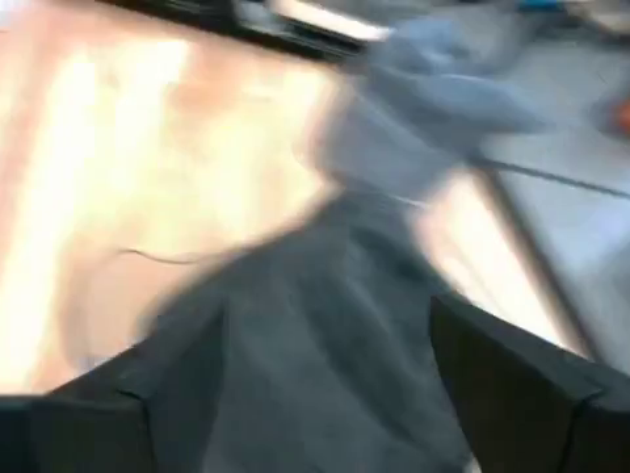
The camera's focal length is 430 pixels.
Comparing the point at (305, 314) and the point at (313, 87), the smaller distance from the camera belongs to the point at (305, 314).
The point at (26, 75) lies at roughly 36.7 centimeters from the camera.
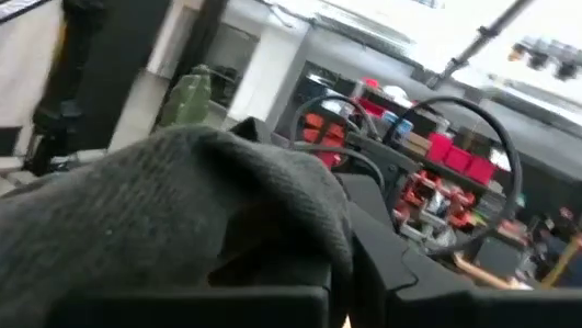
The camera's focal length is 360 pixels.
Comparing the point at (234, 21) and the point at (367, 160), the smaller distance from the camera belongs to the point at (367, 160).
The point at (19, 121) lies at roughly 243.2 centimeters from the camera.
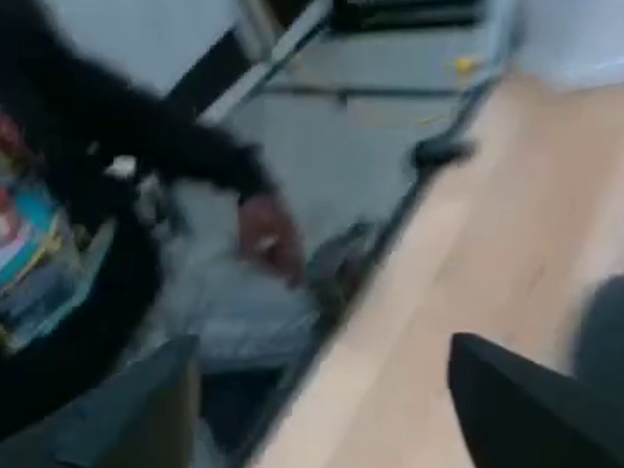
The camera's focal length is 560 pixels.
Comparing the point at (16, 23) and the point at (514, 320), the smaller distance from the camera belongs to the point at (514, 320).
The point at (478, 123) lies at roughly 58.2 centimeters from the camera.
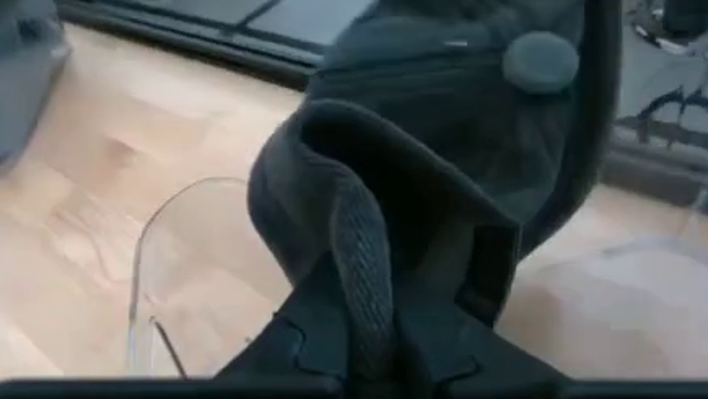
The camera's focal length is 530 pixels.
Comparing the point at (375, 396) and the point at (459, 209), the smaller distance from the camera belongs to the point at (375, 396).
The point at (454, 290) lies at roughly 14.8 centimeters from the camera.
